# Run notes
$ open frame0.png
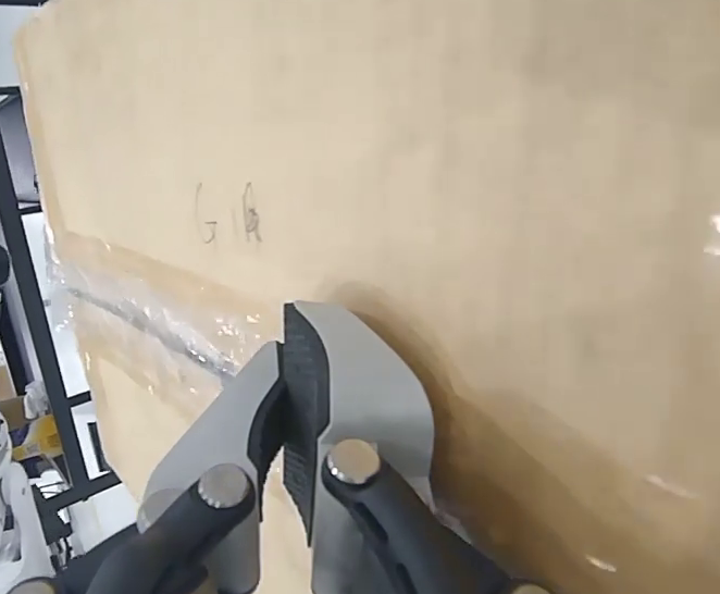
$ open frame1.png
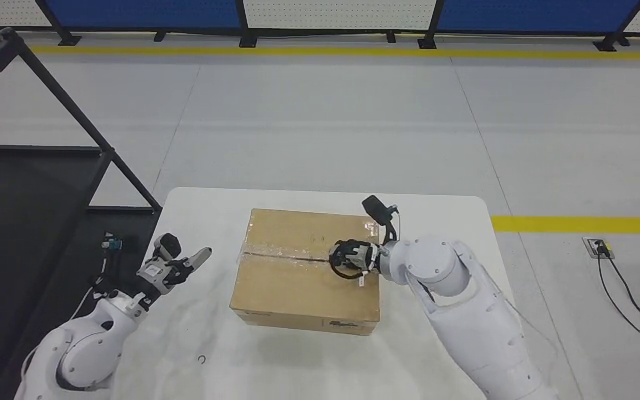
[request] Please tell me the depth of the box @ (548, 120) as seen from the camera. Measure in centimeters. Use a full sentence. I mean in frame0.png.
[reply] The distance between the lens and the box @ (548, 120) is 7 centimetres.
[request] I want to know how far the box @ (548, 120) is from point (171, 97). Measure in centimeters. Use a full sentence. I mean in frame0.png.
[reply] distance from the box @ (548, 120) to point (171, 97) is roughly 11 centimetres
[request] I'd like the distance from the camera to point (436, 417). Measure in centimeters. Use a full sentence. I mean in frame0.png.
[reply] Point (436, 417) has a depth from the camera of 11 centimetres.
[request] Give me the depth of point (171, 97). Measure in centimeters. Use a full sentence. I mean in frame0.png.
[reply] The range from the camera to point (171, 97) is 14 centimetres.
